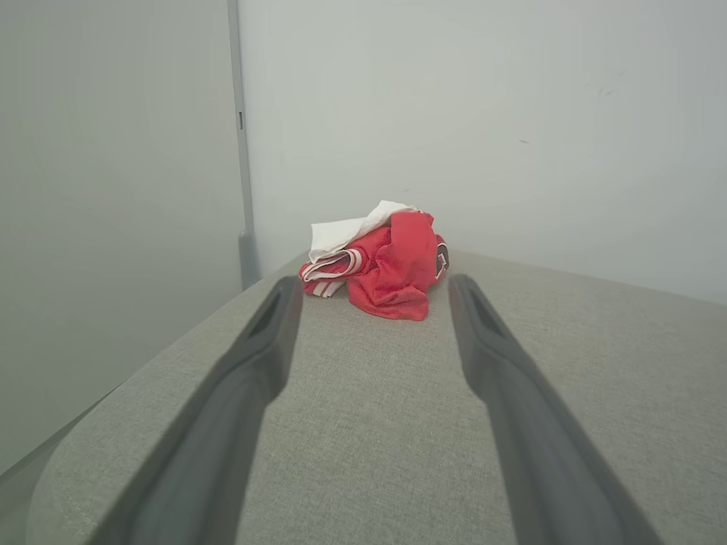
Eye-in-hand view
Guess how far the spot at (32,225) is from the lens. Tell me briefly.
I'd say 51.5cm.

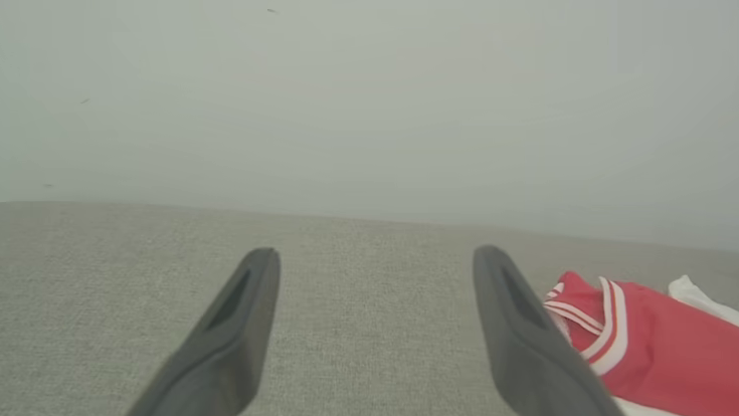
Guess how far the spot at (344,305) is from the lens. Tell me briefly.
I'd say 32.1cm.

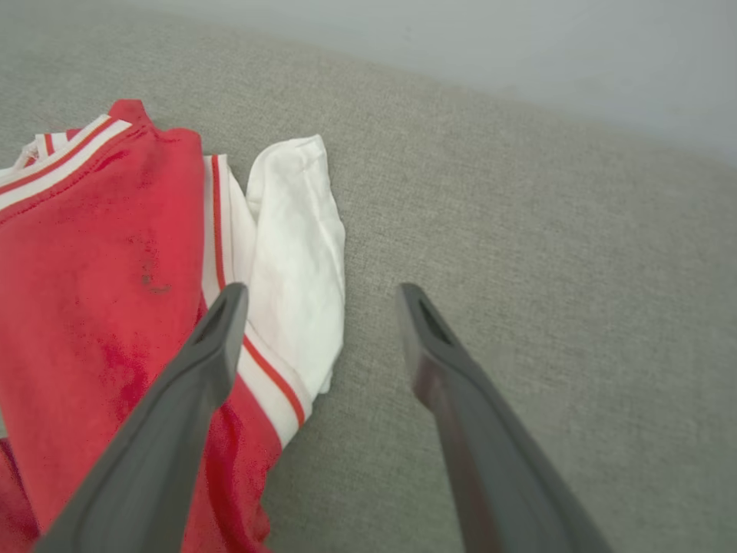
Guess how far the spot at (74,375) is from the lens. Tell me briefly.
I'd say 12.0cm.

